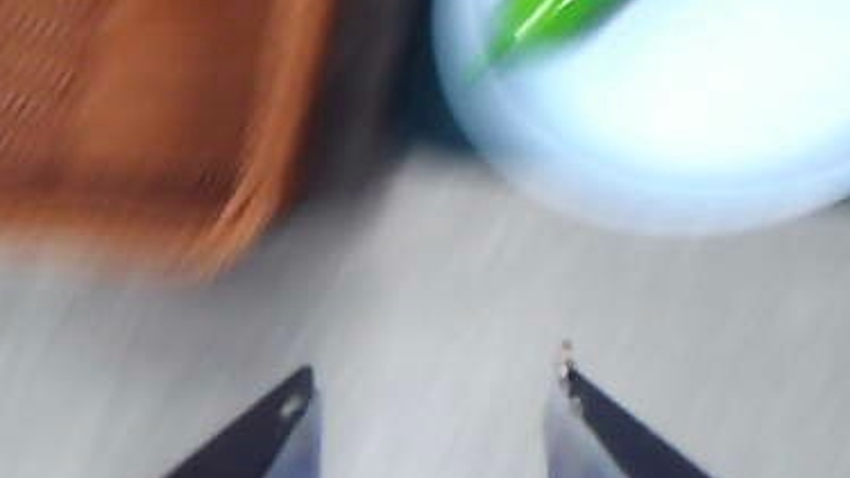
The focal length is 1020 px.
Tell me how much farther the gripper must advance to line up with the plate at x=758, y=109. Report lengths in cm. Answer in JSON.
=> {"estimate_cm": 22.6}
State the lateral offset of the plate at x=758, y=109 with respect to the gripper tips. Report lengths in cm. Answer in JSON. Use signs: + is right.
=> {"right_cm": 10.8}
